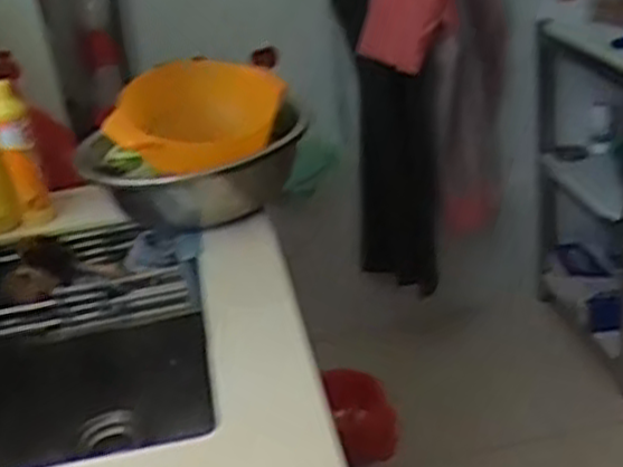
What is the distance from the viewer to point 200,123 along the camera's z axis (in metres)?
1.343

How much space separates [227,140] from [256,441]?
612 mm

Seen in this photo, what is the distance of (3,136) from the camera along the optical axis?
1.275m

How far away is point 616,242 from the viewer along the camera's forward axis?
228.1 centimetres

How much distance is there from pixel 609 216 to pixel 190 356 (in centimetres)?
124.1

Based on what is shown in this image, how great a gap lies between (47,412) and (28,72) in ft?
2.212

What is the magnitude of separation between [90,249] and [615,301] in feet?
5.378

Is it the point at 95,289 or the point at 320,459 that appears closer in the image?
the point at 320,459

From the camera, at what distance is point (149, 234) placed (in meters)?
1.324

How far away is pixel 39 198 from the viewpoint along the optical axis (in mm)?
1320

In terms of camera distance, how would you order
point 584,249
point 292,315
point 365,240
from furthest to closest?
point 584,249, point 365,240, point 292,315

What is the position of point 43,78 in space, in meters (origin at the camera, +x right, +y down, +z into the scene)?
(-0.511, -0.295, 1.632)

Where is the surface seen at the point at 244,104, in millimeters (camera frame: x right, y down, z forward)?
(-97, -187, 1253)

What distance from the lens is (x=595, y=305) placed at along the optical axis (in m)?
2.496

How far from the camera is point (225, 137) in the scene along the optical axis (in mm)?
1326

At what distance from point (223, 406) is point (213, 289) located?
0.224 metres

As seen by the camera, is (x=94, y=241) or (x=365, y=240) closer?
(x=94, y=241)

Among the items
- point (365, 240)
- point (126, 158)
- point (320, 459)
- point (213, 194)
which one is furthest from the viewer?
point (365, 240)

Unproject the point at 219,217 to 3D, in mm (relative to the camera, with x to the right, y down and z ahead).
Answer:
(-131, -23, 1227)

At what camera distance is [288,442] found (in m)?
0.816

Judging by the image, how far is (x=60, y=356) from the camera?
1.311 m

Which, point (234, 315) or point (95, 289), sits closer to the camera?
point (234, 315)

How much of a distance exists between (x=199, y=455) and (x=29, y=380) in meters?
0.558
